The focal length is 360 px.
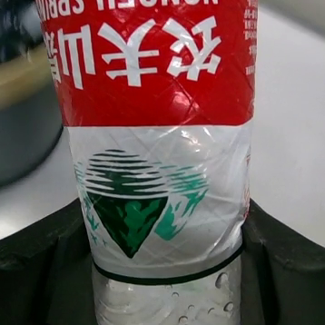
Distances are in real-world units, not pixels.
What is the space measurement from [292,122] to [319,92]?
10.8 cm

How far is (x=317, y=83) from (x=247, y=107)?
2.207ft

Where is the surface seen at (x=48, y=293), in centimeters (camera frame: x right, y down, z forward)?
(-2.5, 2.9, 8.2)

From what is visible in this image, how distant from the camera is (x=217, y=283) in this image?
96 mm

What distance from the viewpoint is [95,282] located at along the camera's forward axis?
0.354ft

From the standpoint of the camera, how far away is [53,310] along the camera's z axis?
8.4 centimetres

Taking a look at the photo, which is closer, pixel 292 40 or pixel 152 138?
pixel 152 138

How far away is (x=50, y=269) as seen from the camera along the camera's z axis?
8.3 cm

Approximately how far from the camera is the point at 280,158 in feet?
1.958

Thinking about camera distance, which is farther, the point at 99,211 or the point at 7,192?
the point at 7,192

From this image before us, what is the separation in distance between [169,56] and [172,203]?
33 millimetres

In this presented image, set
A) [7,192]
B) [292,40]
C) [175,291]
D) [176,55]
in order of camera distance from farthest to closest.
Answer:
1. [292,40]
2. [7,192]
3. [175,291]
4. [176,55]

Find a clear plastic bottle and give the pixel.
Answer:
(153, 67)

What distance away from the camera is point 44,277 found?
80mm

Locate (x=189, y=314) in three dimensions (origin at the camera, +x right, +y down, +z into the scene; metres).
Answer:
(0.008, 0.041, 0.097)

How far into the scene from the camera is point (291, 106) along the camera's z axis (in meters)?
0.637

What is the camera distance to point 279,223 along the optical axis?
0.096 metres

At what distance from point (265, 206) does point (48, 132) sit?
34.6 cm
